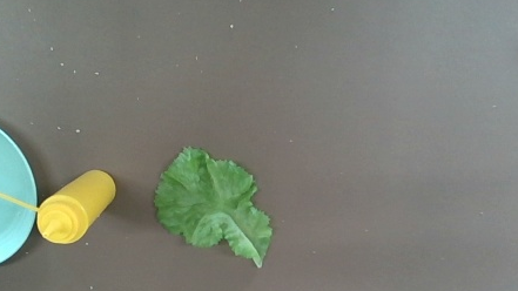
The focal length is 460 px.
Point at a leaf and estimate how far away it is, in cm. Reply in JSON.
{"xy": [203, 193], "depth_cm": 55.3}
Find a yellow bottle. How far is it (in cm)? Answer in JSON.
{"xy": [67, 212], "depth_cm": 41.2}
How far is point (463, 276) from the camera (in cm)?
58.5
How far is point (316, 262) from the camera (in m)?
0.582
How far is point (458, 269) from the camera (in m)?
0.583
